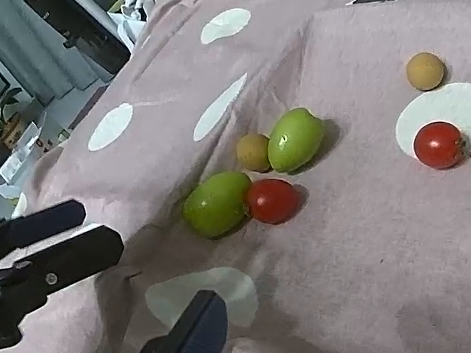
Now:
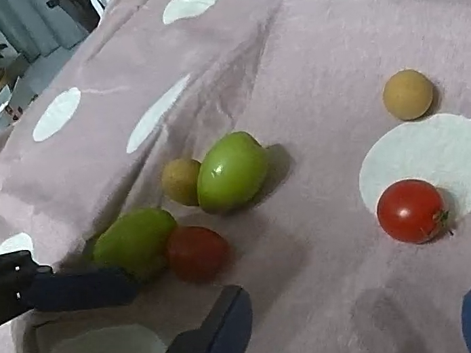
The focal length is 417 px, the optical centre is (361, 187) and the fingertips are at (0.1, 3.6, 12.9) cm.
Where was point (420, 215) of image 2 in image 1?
[446, 145]
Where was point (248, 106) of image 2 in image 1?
[298, 95]
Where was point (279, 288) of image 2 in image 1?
[342, 216]
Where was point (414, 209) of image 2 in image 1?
[441, 140]
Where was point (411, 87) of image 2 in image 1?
[426, 63]
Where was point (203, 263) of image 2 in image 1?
[281, 206]
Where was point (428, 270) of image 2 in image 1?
[455, 185]
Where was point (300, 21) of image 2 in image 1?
[331, 28]
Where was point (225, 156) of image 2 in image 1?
[290, 125]
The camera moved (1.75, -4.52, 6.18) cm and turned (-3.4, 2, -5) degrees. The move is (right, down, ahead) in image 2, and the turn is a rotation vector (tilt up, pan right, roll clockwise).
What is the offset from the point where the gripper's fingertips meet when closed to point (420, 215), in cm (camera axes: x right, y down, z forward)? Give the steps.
Same point in image 1: (446, 145)
Lens distortion: small
With the camera's turn undone = (446, 145) rotated by (3.4, -2, 5) degrees = (436, 127)
Parallax in y = 127 - 215 = -88 px
Pixels from centre = 127 - 187 = -60 px
Depth = (focal length * move down - pixels from centre * move ahead) / parallax = (417 * (-4.52) - (-60) * 6.18) / (-88) = (-1884.84 - (-370.8)) / (-88) = -1514.04 / (-88) = 17.2 cm
Right of the camera = (x - centre x) * depth / focal length = (420 - 361) * 17.2 / 417 = 2.4 cm
Down from the camera = (y - centre y) * depth / focal length = (215 - 187) * 17.2 / 417 = 1.2 cm
From the fingertips = (right, down, depth) - fingertips = (2.4, 1.2, 17.2) - (0.1, 3.6, 12.9) = (2.3, -2.4, 4.3) cm
Between the fingers? no
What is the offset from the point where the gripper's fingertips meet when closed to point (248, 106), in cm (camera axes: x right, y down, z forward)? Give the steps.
Same point in image 1: (298, 95)
Lens distortion: small
With the camera's turn undone = (298, 95) rotated by (3.4, -2, 5) degrees = (291, 62)
Parallax in y = 62 - 106 = -44 px
Pixels from centre = 62 - 187 = -125 px
Depth = (focal length * move down - pixels from centre * move ahead) / parallax = (417 * (-4.52) - (-125) * 6.18) / (-44) = (-1884.84 - (-772.5)) / (-44) = -1112.34 / (-44) = 25.3 cm
Right of the camera: about -7.1 cm
Down from the camera: about -5.1 cm
From the fingertips = (right, down, depth) - fingertips = (-7.1, -5.1, 25.3) - (0.1, 3.6, 12.9) = (-7.2, -8.7, 12.4) cm
Between the fingers? no
